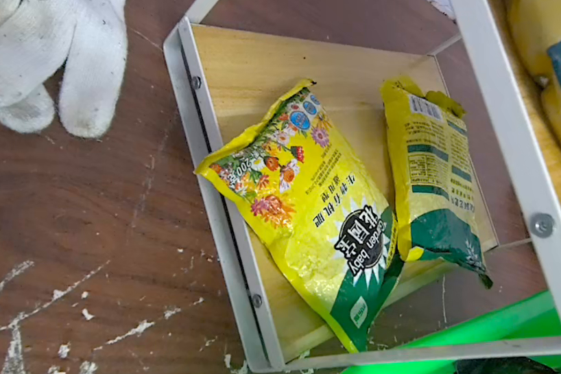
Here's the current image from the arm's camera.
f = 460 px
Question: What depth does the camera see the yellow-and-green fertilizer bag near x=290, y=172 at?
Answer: 267 mm

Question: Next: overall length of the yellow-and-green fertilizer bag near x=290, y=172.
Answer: 134 mm

